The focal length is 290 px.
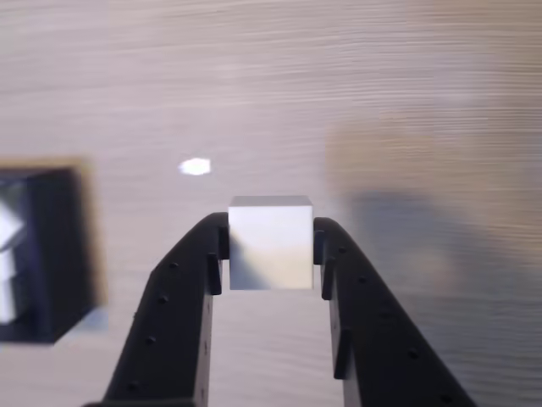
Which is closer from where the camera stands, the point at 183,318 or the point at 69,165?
the point at 183,318

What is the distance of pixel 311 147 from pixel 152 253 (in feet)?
0.469

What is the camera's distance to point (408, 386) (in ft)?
0.208

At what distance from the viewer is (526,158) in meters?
0.187

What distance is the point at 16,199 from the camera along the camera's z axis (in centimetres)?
19.4

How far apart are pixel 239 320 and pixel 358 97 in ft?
0.589

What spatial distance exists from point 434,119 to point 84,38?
0.826 ft

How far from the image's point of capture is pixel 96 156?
0.219m

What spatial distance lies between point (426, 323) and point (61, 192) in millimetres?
277

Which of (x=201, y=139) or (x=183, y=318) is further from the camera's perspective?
(x=201, y=139)

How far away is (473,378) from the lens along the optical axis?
0.667 ft

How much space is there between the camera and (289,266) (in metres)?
0.119

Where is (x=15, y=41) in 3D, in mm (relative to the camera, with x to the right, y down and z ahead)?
(-194, -127, 218)

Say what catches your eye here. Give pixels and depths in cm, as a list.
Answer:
- box (53,246): 21.0 cm
- held block (271,242): 11.8 cm

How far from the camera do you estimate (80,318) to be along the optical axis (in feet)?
0.746

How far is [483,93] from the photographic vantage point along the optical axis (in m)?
0.188

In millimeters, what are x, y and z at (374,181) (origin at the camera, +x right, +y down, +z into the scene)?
(71, -17, 199)
